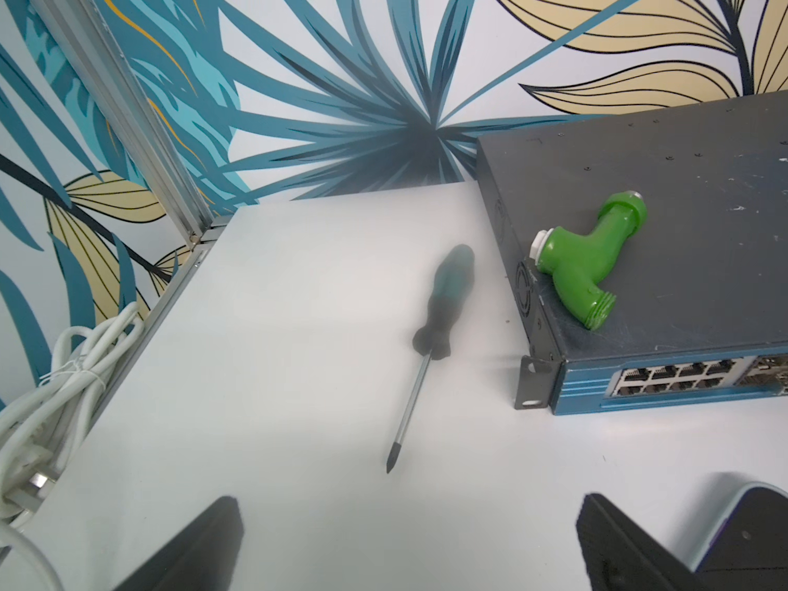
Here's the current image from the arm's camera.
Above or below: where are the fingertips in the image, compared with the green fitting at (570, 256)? below
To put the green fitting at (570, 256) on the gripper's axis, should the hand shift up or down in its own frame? up
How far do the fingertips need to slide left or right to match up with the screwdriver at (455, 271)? 3.5 cm to the right
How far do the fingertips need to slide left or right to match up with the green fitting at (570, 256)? 9.1 cm to the right
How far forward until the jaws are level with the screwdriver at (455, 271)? around 17.8 cm
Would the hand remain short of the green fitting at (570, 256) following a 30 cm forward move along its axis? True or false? false
